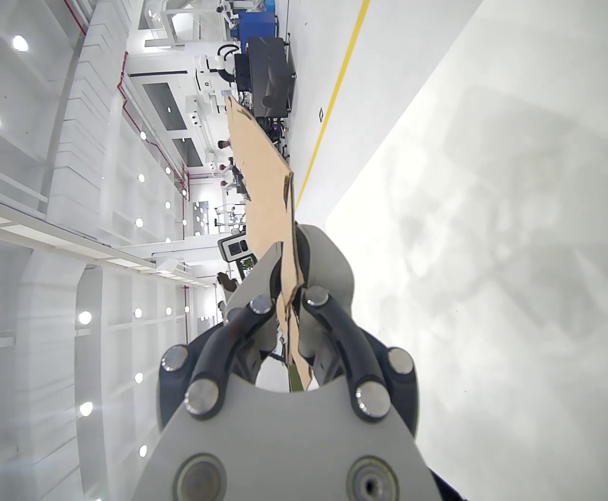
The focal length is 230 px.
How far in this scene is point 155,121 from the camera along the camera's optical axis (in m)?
6.846

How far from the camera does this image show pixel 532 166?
191 mm

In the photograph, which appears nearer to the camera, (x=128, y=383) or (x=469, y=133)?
(x=469, y=133)

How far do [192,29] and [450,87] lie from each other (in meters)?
8.122

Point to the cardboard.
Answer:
[265, 189]

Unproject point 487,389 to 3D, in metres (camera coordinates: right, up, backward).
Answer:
(0.246, -0.191, -0.258)

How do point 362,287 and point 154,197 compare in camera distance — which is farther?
point 154,197

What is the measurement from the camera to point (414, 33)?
1053mm

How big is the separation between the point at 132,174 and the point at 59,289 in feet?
10.608

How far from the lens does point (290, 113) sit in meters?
3.911

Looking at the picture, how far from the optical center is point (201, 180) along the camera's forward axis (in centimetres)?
784.7

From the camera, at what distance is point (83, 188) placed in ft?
13.377

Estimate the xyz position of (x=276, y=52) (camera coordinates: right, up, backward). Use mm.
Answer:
(-278, 2840, -3274)

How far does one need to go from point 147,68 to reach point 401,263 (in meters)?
8.425

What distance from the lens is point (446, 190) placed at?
295 mm

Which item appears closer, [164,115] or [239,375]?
[239,375]

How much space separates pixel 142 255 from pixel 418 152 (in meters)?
6.507

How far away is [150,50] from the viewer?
562.3cm
